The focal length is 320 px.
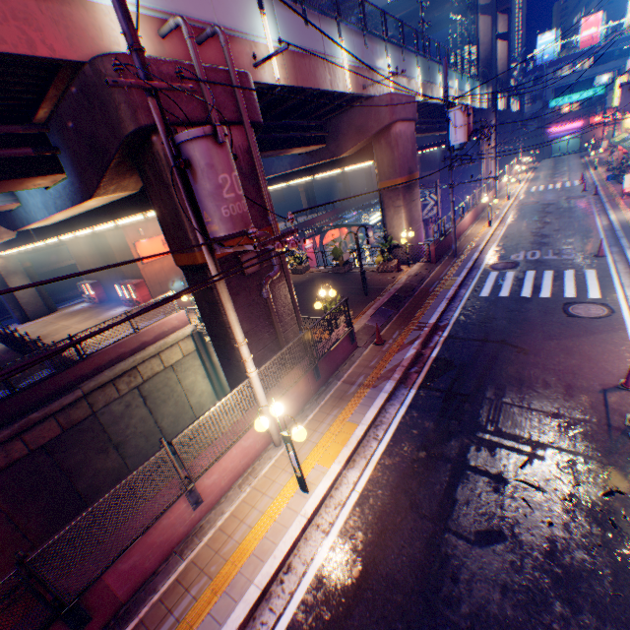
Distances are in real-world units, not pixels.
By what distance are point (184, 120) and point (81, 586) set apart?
931 centimetres

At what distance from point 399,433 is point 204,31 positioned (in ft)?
39.2

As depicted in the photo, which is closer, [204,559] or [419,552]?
[419,552]

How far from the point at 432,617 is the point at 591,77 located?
81.6 meters

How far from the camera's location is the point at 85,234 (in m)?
26.3

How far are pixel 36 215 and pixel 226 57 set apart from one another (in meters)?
9.56

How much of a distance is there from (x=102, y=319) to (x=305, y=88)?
21.6 meters

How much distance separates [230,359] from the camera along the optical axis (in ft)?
32.3

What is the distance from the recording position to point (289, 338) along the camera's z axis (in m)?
11.1

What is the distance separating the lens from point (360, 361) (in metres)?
11.1

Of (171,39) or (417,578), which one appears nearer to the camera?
(417,578)

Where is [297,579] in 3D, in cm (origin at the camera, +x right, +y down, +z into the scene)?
(-31, 470, 561)

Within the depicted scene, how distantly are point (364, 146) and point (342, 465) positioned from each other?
59.8ft

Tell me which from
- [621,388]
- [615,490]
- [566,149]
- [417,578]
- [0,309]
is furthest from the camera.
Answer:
[566,149]

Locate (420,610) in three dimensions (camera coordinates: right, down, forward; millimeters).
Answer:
(1632, 4563, 4859)

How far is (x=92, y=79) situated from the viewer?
6.57 meters

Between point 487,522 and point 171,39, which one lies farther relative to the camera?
point 171,39

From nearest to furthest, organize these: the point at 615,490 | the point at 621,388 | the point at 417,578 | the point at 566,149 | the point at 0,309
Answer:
the point at 417,578, the point at 615,490, the point at 621,388, the point at 0,309, the point at 566,149

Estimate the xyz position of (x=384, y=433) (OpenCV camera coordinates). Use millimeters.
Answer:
(1806, 3086, 8195)

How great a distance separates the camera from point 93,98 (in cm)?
685

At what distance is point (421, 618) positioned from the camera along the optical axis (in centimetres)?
477

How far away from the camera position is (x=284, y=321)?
1084 centimetres

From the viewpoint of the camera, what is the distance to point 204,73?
7.54 meters
